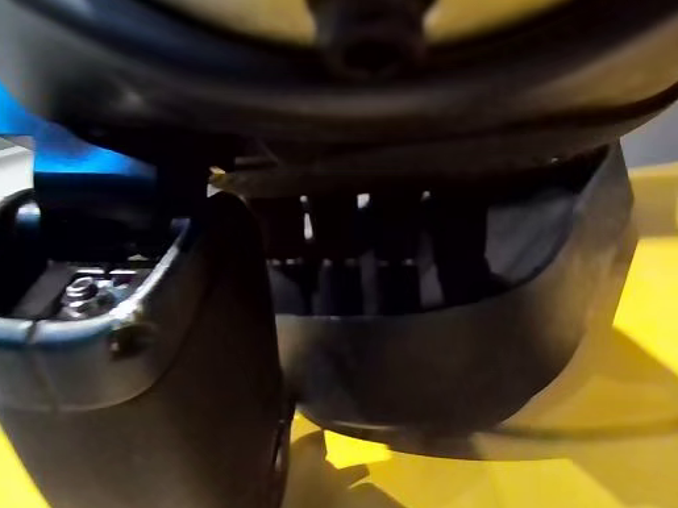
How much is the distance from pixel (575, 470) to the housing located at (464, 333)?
Approximately 3.8 centimetres
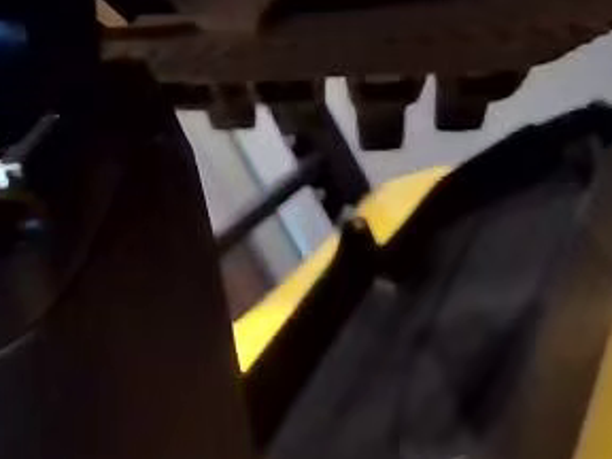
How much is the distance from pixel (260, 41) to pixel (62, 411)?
Approximately 4.1 centimetres
